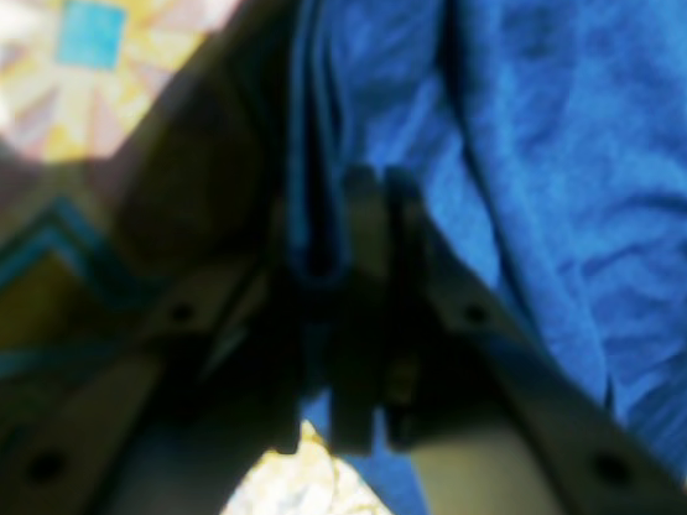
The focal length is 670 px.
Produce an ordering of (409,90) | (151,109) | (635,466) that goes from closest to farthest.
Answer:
(635,466), (151,109), (409,90)

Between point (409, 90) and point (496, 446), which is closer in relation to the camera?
point (496, 446)

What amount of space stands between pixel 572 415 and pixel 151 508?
45mm

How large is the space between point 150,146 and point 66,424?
0.127 ft

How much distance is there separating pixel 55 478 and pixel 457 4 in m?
0.098

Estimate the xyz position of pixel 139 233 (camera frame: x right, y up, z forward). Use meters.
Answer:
(-0.029, 0.003, 0.094)

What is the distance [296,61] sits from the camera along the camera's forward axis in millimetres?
97

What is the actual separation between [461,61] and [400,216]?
40 millimetres

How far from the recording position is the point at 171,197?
9.5 centimetres

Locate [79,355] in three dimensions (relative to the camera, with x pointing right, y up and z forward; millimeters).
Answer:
(-37, -14, 94)

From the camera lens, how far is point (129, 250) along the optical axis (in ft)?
0.308

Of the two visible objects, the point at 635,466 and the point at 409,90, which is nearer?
the point at 635,466

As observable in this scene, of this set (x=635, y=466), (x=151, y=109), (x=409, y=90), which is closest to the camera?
(x=635, y=466)

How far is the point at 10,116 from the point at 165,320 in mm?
30

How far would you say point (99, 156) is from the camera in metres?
0.085

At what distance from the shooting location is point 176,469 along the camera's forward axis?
0.251 ft

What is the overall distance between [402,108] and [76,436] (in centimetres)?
7.9

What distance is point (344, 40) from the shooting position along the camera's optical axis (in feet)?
0.336

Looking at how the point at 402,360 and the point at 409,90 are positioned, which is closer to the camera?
the point at 402,360

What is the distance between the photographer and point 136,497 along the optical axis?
0.066m

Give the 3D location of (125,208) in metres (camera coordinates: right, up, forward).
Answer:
(-0.029, 0.007, 0.091)

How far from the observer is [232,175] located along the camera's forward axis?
100 millimetres

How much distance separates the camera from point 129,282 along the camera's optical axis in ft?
0.314
